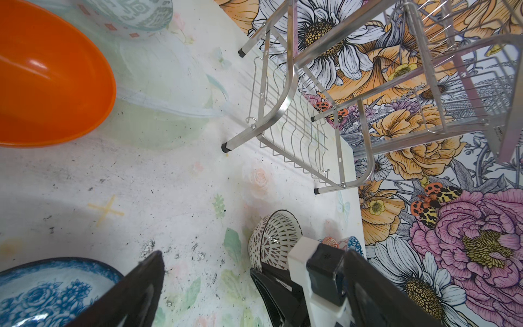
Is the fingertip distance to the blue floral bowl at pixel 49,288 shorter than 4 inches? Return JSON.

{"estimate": false}

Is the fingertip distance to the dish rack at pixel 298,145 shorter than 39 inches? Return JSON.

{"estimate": true}

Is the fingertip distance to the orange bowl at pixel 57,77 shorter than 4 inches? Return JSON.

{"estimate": false}

